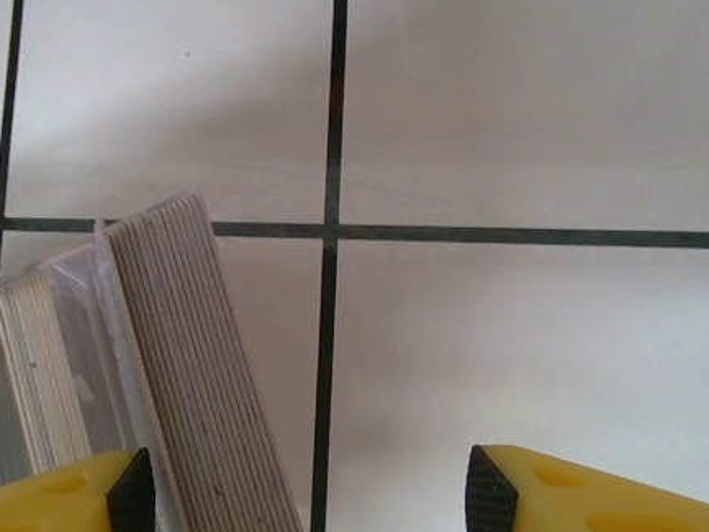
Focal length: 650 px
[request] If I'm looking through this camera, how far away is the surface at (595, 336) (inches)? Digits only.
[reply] 6.2
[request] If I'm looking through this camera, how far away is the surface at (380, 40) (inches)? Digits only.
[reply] 6.7
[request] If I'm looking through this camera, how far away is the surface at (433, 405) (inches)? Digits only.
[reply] 6.4
